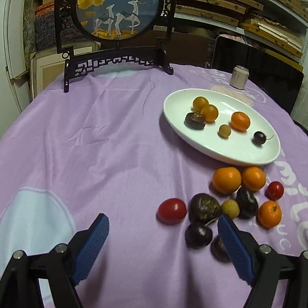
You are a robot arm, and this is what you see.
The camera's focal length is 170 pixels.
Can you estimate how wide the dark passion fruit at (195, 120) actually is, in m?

0.040

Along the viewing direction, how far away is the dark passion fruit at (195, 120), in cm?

29.1

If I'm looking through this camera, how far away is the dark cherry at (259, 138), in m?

0.285

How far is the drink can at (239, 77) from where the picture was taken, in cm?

51.0

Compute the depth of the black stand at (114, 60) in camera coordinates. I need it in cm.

47.0

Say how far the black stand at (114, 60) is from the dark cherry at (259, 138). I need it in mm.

518

